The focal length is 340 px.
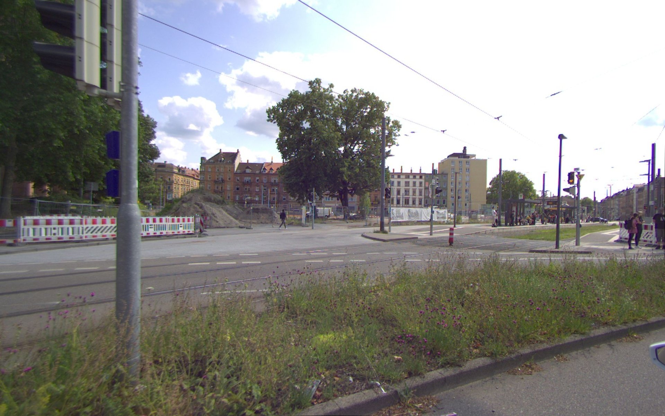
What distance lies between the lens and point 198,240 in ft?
50.6

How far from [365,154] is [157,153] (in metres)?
27.9

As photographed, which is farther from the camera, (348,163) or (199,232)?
(348,163)

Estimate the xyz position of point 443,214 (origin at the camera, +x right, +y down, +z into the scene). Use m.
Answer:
(15.21, 0.48, 47.74)

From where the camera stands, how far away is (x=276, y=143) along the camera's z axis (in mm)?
57328

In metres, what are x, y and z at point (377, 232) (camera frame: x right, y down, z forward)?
(2.48, 1.22, 19.80)

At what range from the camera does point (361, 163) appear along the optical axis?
2009 inches

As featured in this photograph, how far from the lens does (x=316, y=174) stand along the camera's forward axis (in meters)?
50.5

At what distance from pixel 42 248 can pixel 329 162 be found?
127 feet

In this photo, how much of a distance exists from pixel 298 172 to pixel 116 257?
145 ft

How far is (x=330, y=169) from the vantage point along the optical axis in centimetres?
5245

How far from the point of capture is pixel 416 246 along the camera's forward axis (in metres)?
13.9

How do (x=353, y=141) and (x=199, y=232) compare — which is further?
(x=353, y=141)

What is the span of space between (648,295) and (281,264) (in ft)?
23.3

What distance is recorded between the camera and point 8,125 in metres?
25.8

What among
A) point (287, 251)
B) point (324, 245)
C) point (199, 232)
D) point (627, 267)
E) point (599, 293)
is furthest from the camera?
point (199, 232)

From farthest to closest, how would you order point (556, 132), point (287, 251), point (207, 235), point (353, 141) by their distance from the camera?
point (353, 141) → point (207, 235) → point (556, 132) → point (287, 251)

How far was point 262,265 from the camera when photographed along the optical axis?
8.60m

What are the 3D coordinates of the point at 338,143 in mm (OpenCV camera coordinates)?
(462, -9787, 52119)

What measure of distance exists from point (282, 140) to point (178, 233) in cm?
3696

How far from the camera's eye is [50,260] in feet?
30.2

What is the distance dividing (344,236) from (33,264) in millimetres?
12215

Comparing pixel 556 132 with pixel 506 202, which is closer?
pixel 556 132
